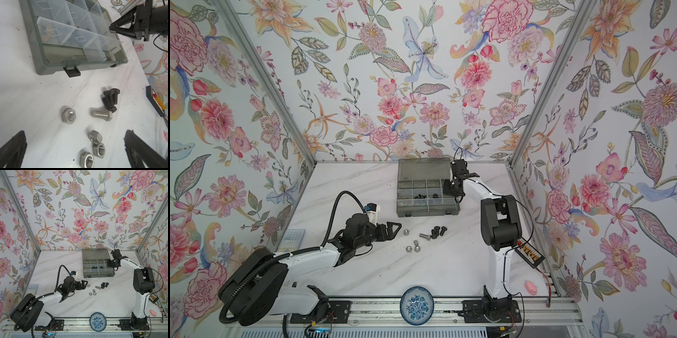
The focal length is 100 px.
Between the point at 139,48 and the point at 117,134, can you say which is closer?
the point at 117,134

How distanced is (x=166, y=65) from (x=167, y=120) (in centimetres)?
27.1

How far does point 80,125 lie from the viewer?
0.21 meters

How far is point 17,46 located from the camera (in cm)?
16.2

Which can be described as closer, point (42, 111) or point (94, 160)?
point (42, 111)

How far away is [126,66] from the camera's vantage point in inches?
17.72

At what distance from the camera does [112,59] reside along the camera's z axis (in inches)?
14.80

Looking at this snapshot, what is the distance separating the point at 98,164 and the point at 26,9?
0.983 ft

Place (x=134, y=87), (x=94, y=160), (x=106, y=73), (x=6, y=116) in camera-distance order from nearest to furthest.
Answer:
(x=6, y=116) → (x=94, y=160) → (x=106, y=73) → (x=134, y=87)

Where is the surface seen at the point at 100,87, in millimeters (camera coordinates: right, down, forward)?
(43, 8, 285)

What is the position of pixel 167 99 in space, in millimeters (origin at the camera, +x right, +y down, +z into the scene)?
(461, 77, 604)

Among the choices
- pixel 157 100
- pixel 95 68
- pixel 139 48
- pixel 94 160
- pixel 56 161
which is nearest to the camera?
pixel 56 161

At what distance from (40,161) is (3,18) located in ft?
0.73

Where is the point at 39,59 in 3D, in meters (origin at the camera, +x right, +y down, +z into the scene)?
(-0.066, -0.033, 0.143)

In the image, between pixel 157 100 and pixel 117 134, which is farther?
pixel 157 100

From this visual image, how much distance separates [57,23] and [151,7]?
0.22m

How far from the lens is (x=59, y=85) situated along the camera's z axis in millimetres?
198

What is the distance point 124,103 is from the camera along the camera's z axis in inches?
13.72

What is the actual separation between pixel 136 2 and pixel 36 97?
0.78 m

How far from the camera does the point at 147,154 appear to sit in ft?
0.24

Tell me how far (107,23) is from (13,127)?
345mm

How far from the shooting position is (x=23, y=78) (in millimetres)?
155

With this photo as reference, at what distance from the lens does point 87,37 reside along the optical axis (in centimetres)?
23.0
